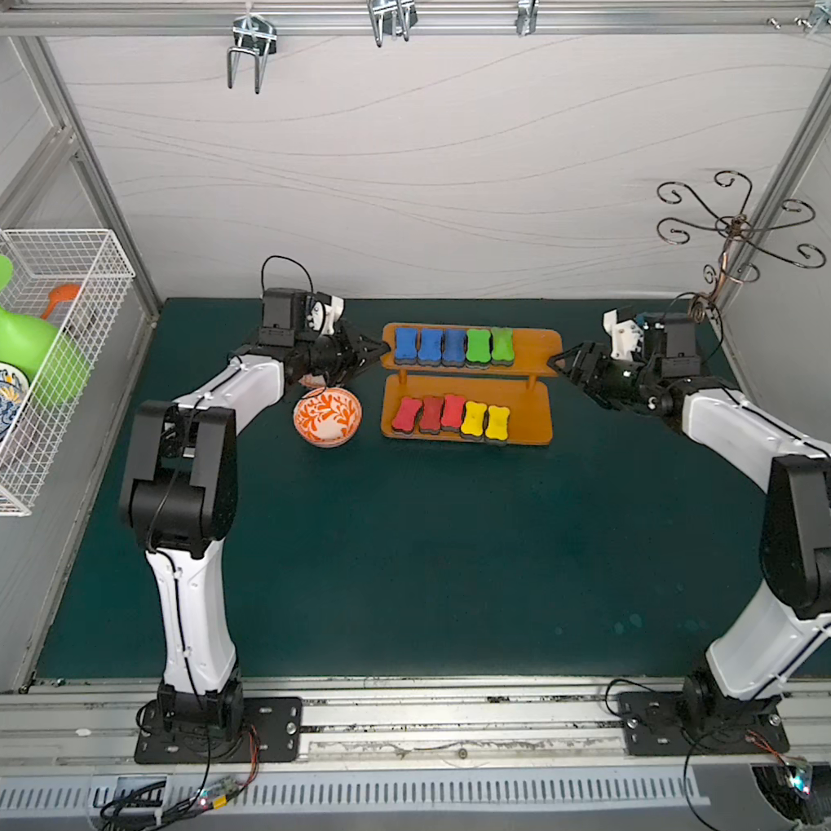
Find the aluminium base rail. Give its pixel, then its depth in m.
(346, 730), 0.767 m
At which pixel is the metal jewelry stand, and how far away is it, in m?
(738, 237), 0.894 m
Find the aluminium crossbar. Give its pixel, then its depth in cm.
(810, 19), 79.3 cm
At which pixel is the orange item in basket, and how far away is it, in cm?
(59, 293), 78.8 cm
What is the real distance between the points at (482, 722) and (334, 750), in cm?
18.9
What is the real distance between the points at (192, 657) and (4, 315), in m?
0.407
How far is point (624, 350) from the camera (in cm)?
87.5
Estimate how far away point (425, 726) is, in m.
0.768
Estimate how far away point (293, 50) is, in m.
0.880
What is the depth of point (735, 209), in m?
0.932
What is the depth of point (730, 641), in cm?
63.7
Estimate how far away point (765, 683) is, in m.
0.618
